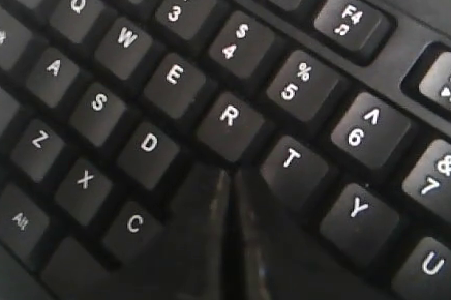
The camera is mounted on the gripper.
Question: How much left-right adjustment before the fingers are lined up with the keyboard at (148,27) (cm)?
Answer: 2.3 cm left

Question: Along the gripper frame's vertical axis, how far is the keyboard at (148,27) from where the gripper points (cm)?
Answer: 4.0 cm up

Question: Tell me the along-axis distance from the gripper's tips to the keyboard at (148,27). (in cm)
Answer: 4.0 cm

